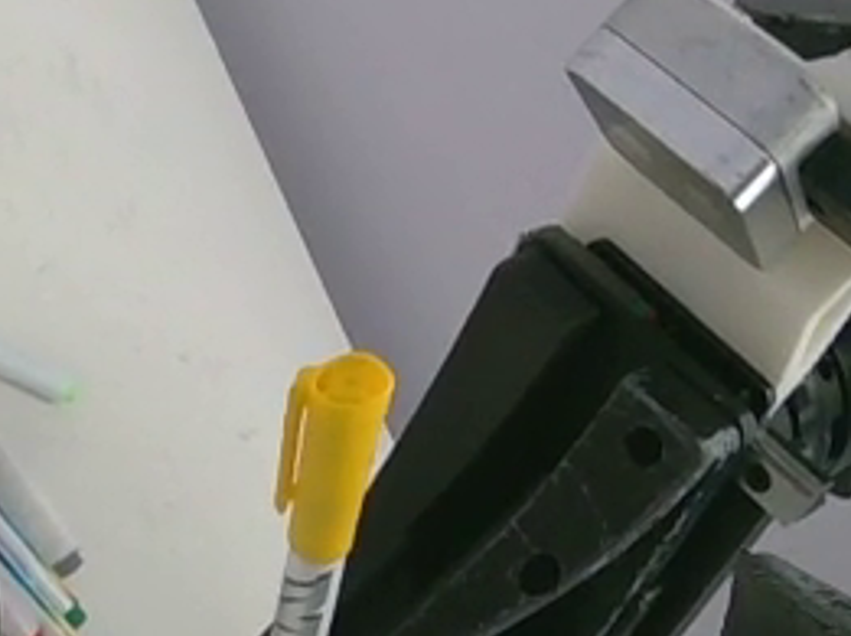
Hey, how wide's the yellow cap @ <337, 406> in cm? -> 1.4 centimeters
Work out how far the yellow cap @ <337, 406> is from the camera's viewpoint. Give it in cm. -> 18.7 centimeters
